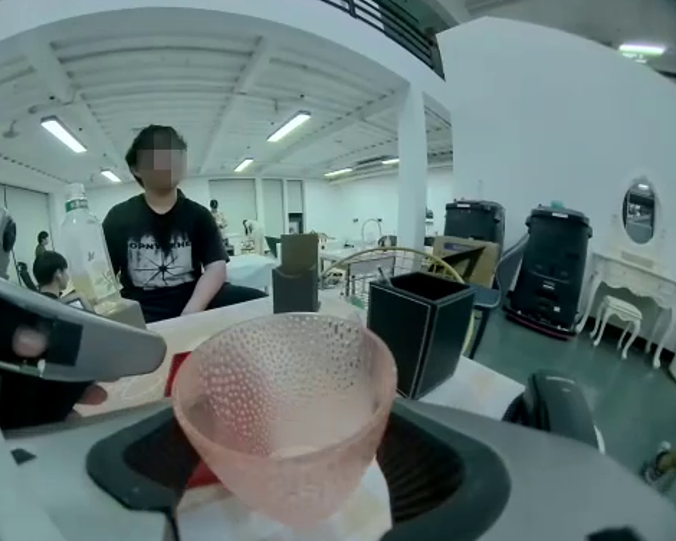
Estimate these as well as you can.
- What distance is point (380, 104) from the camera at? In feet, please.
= 9.0
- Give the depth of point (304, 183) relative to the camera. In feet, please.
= 16.2
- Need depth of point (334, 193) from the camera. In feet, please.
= 17.3
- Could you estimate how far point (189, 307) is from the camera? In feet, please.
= 2.1
